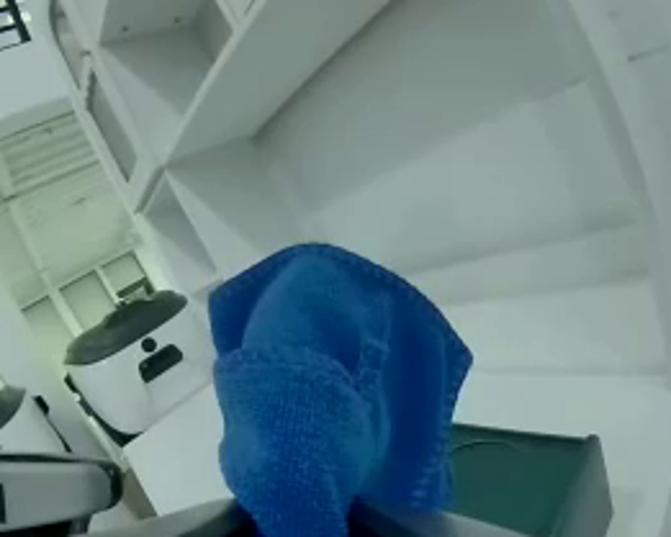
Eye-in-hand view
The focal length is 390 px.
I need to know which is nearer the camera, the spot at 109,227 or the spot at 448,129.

The spot at 448,129

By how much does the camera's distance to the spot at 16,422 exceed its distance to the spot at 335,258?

Approximately 806 mm

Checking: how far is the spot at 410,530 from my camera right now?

Approximately 74 mm

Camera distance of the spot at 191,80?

Approximately 824 mm

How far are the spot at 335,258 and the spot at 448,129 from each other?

Approximately 552 mm

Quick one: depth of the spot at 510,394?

Approximately 400 mm

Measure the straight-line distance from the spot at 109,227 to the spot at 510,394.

Approximately 3703 mm

